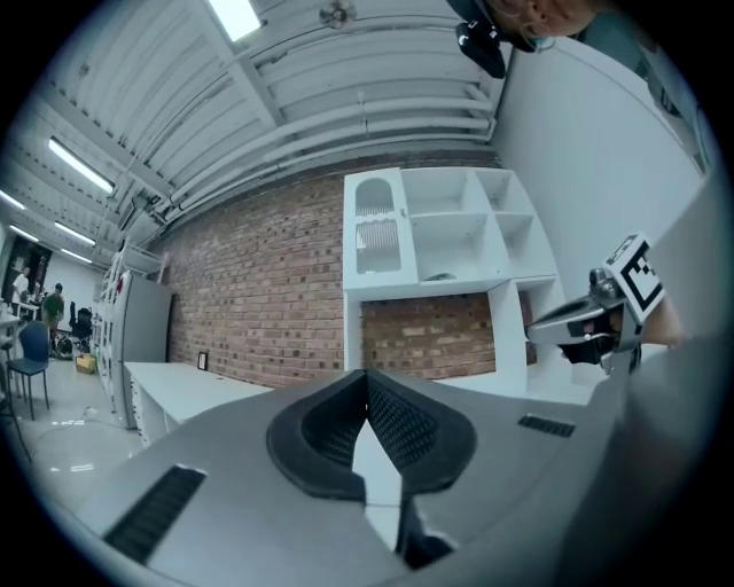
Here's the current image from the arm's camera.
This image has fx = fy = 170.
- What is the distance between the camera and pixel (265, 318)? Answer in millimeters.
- ~1095 millimeters.
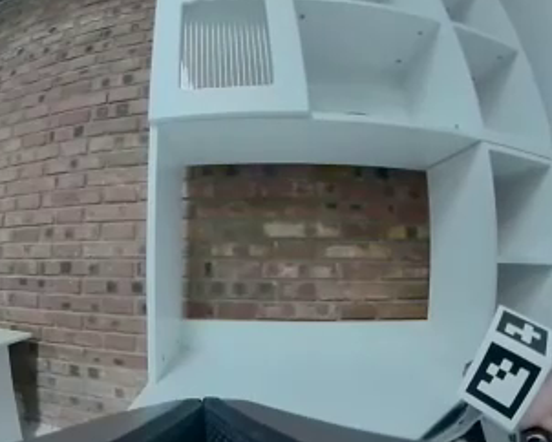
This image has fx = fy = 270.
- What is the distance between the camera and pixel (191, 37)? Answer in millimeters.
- ~530 millimeters.
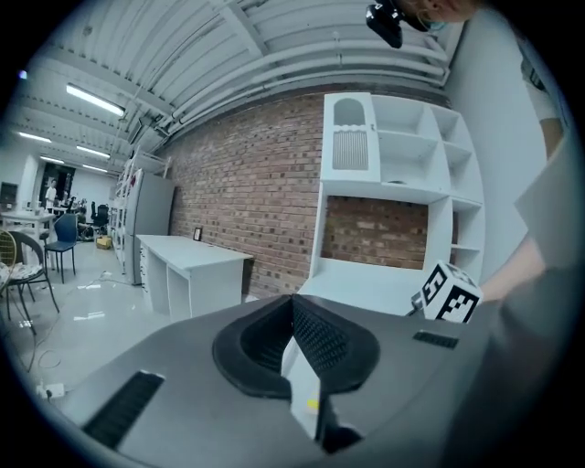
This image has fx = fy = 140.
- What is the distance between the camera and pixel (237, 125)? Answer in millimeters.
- ~1367 millimeters.
